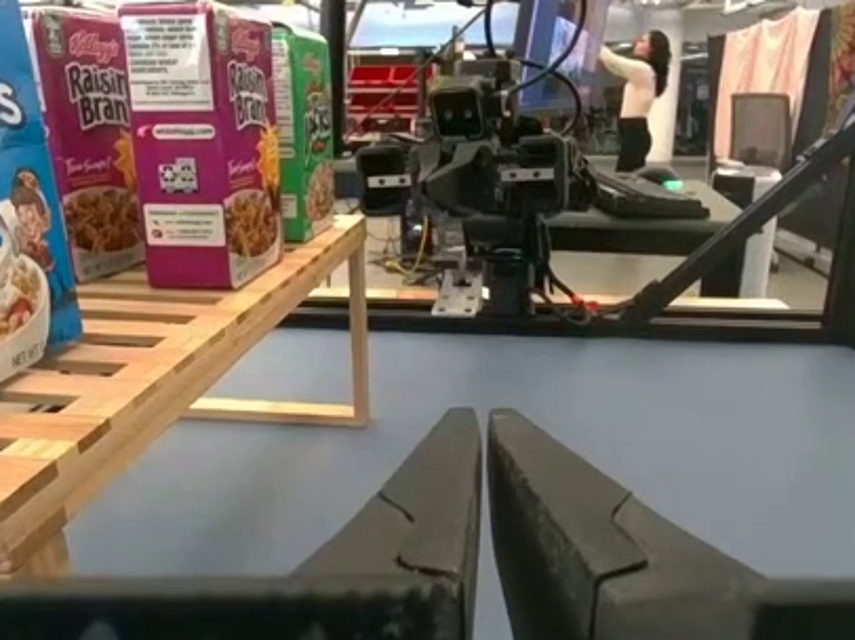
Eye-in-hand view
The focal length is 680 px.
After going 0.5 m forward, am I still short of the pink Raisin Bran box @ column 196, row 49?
no
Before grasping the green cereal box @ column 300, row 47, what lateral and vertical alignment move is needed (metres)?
0.080 left, 0.068 up
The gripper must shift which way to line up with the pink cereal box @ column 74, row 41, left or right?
left
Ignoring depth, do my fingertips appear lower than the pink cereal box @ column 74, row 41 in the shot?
yes
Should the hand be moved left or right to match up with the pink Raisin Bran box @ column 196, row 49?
left
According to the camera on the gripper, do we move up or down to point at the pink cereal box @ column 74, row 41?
up
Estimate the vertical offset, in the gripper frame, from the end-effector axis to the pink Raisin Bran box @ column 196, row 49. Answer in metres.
0.064 up
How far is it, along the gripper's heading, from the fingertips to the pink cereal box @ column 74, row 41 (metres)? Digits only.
0.231
